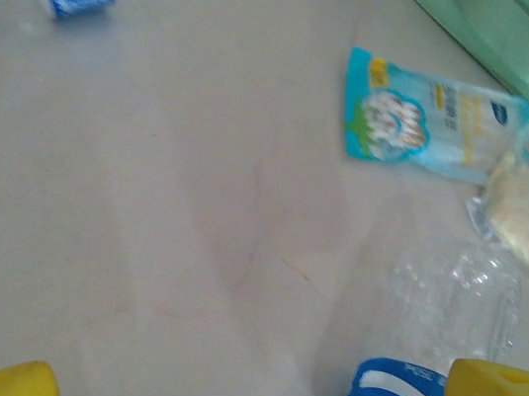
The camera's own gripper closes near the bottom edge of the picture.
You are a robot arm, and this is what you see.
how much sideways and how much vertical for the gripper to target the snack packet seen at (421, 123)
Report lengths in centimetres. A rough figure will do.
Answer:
Right: 13cm; up: 2cm
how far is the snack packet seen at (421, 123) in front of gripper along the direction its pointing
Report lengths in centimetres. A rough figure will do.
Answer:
22cm
